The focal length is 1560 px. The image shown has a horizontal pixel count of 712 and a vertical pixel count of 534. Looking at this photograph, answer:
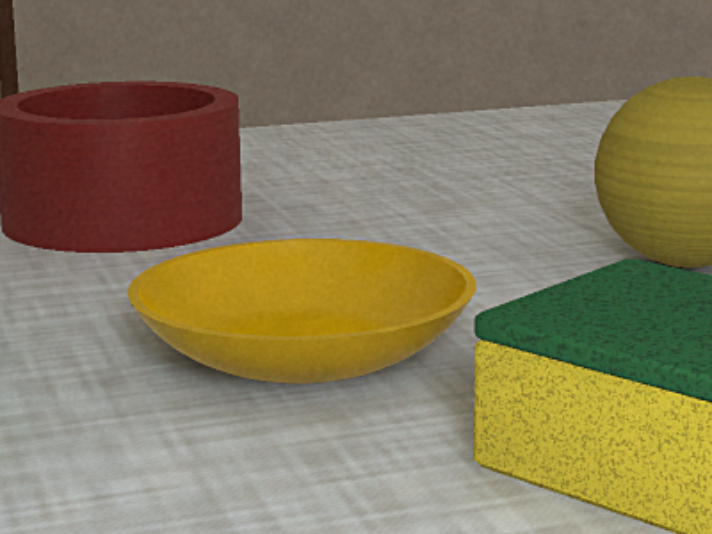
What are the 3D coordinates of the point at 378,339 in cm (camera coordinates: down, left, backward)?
(1.9, -0.6, -41.5)

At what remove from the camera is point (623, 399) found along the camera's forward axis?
1.134ft

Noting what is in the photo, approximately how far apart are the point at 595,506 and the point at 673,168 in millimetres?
182

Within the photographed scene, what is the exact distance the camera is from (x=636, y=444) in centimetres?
34.6

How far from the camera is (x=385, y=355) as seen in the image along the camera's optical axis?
1.388ft

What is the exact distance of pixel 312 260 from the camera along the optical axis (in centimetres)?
50.1

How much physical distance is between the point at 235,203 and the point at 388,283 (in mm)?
134

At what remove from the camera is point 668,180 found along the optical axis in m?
0.513

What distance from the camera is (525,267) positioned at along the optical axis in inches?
21.65

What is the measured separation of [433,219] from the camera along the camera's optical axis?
61.7 centimetres

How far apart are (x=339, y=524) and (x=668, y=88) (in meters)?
0.238

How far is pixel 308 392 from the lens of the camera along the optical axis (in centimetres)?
43.4

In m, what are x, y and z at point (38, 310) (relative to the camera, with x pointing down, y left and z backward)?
(0.014, 0.103, -0.509)
